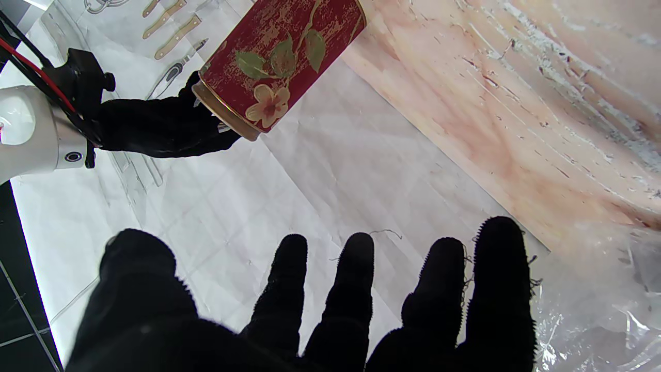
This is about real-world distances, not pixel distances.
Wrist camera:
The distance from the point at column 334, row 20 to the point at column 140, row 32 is 73.6 cm.
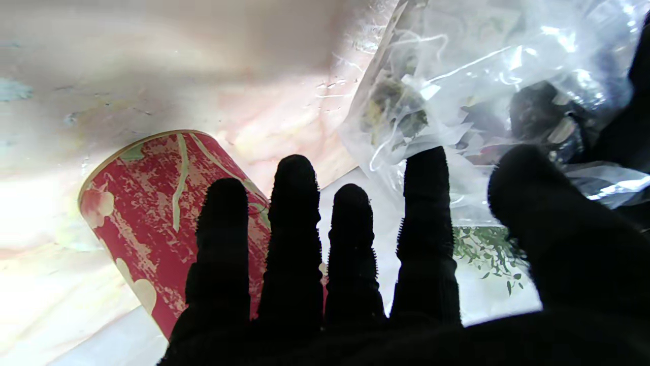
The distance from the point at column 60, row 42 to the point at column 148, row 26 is 3.5 cm.
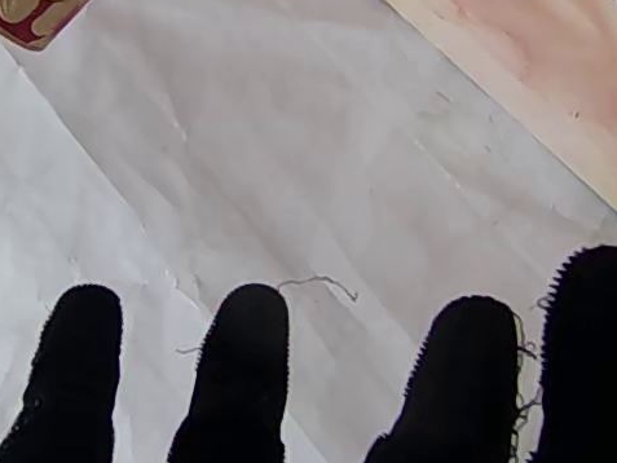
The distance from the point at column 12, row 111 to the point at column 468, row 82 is 33.9 cm.
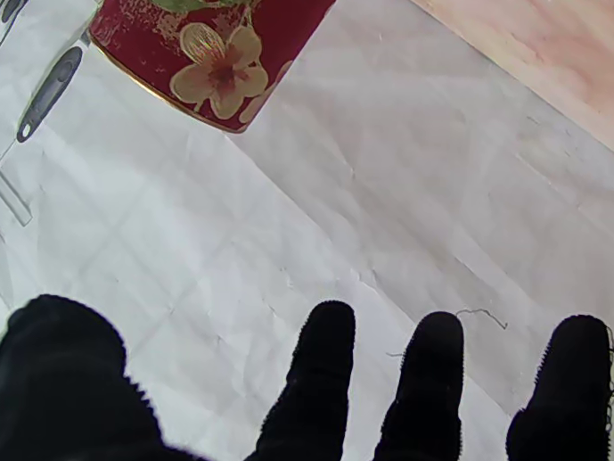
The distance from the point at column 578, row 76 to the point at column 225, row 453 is 49.1 cm.
